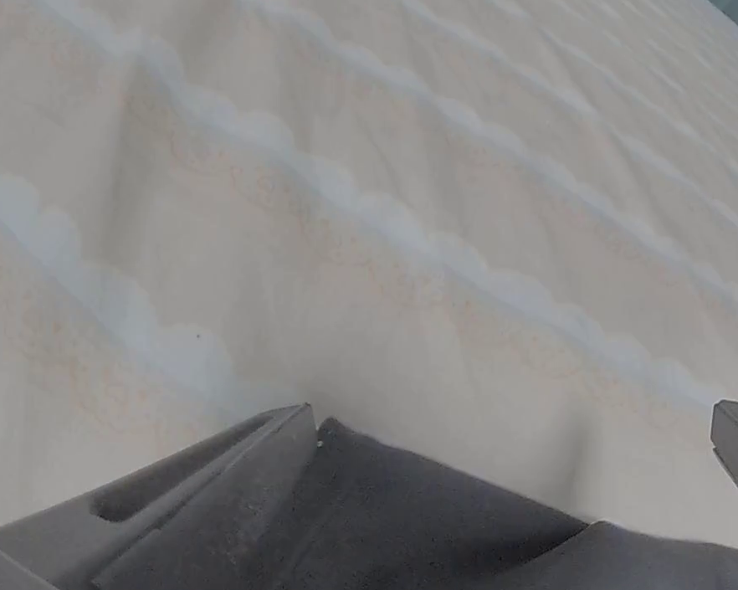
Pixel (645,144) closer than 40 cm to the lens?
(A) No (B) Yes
B
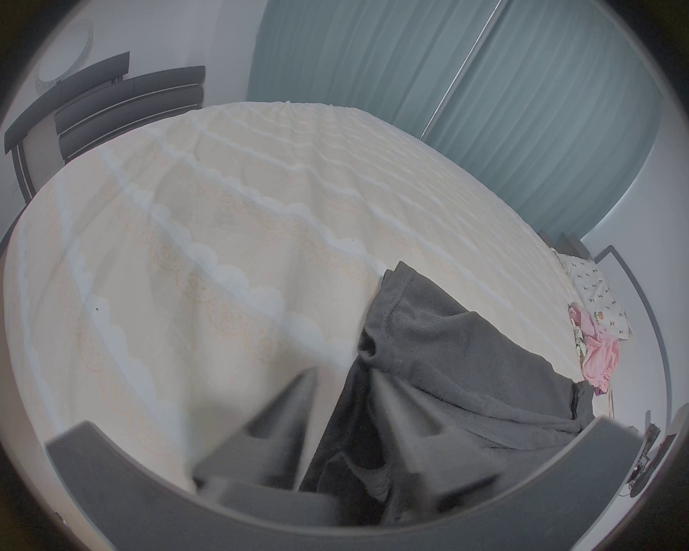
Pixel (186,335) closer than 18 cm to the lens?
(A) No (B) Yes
B
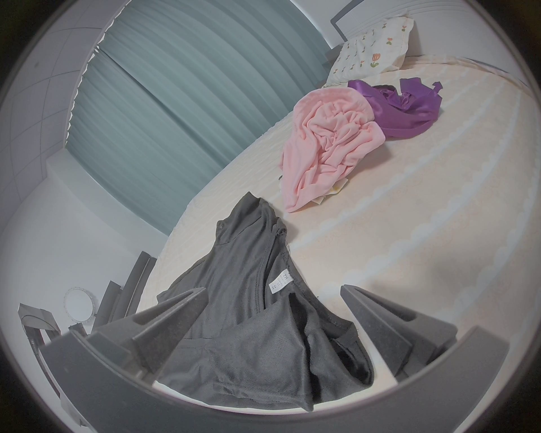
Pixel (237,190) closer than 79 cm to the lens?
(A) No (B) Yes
B
